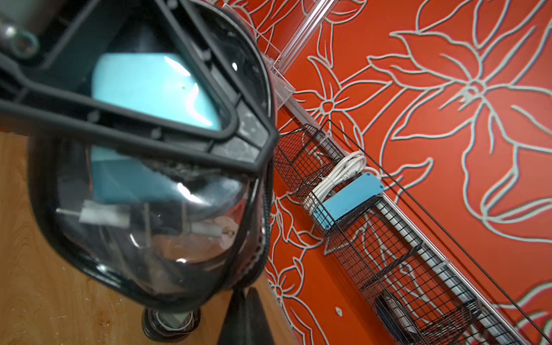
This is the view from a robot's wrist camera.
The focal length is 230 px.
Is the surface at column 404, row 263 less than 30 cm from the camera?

nope

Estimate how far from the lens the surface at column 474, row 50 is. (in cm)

~53 cm

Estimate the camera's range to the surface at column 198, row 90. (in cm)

~7 cm

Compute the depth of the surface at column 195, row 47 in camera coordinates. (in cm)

~6 cm

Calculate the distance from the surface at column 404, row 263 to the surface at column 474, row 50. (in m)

~0.44 m

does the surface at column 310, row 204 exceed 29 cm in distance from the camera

yep

